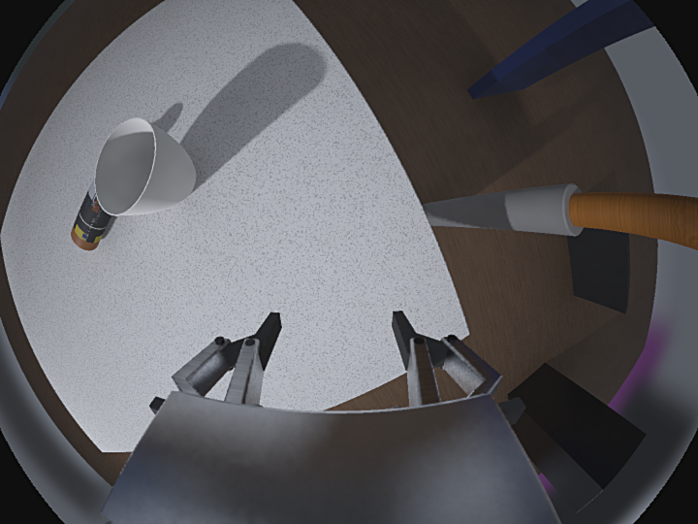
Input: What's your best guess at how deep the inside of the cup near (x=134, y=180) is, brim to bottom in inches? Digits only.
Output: 3.7
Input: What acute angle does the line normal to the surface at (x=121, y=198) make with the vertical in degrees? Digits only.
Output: 86
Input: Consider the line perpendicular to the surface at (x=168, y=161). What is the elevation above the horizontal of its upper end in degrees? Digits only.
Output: 2
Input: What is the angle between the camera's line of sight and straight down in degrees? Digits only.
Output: 11
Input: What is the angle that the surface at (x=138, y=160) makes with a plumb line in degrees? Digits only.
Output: 10
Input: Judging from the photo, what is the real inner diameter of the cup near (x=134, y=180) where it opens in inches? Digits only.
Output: 3.4
